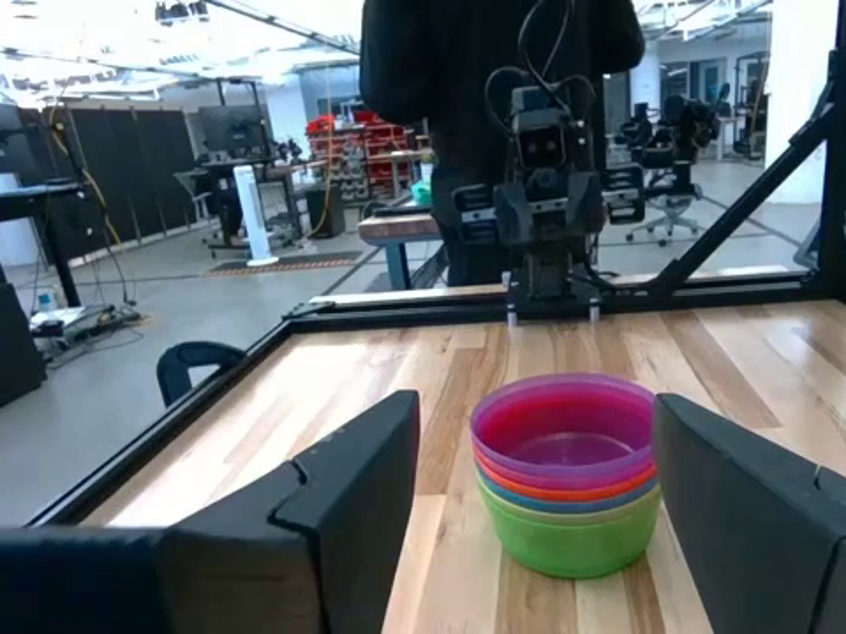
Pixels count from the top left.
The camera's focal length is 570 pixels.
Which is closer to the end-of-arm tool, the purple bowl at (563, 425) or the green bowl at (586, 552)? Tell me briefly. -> The green bowl, it's closer.
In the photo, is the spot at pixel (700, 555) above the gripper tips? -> No.
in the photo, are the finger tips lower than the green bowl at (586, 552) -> No.
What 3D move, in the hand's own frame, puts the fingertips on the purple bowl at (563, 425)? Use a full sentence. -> Move the gripper 37 mm right, 146 mm down and 249 mm forward.
